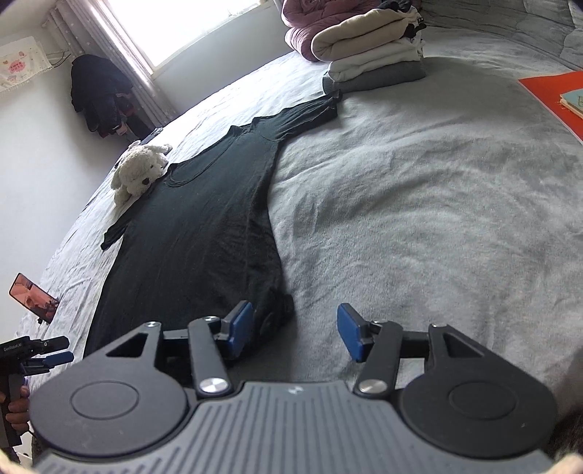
The estimated depth of point <247, 84> from the camera is 105.9 cm.
Between point <449, 287> and point <398, 221>, the distance is 7.5 cm.
The estimated depth of point <449, 287> from the camera is 14.8 cm.
Along the camera's viewing axis, point <398, 221> is 20.6 cm out.
Of the pair point <241, 268> and point <394, 57>, the one farther out is point <394, 57>.
Judging by eye, point <178, 285> is 28.4 cm from the camera.
Taking depth into account, point <247, 84> and point <178, 285> are 108.4 cm apart.
From where the picture was taken, point <126, 228> is about 51.3 cm away.
